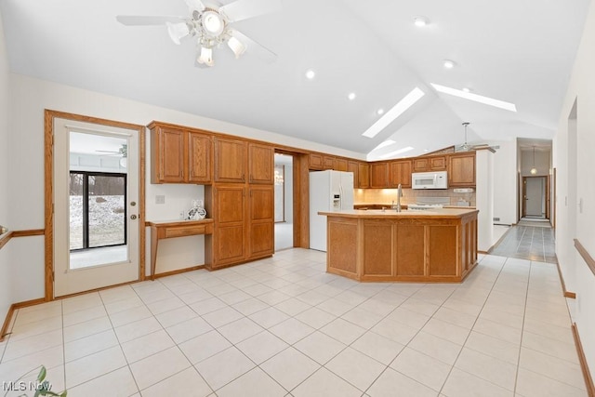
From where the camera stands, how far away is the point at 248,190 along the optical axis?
4742 millimetres

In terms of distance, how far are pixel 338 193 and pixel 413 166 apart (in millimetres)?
2480

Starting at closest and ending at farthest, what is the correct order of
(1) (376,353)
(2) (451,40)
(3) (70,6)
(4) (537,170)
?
1. (1) (376,353)
2. (3) (70,6)
3. (2) (451,40)
4. (4) (537,170)

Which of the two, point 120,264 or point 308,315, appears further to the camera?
point 120,264

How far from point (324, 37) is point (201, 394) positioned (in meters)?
4.02

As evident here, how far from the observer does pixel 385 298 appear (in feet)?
10.2

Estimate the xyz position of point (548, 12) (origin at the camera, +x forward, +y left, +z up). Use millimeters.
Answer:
(2094, -1965, 1458)

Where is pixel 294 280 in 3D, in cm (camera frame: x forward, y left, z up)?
(383, 5, -117)

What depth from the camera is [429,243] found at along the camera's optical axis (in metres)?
3.59

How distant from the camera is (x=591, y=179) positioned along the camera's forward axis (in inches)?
71.0

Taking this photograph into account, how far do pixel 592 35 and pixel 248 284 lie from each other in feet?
13.0

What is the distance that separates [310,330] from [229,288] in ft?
4.82

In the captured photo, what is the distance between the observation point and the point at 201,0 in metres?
1.94

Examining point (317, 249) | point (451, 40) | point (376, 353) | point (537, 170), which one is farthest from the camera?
point (537, 170)

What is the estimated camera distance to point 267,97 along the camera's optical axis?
4.35 meters

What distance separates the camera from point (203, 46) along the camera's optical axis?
218 cm

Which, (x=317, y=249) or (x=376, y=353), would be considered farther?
(x=317, y=249)

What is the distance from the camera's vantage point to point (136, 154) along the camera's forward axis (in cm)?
373

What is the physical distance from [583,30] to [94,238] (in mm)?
5472

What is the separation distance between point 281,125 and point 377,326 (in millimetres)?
3921

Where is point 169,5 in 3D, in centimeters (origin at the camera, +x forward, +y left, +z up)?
(259, 124, 187)

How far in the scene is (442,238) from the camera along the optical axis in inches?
141

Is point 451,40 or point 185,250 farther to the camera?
point 185,250
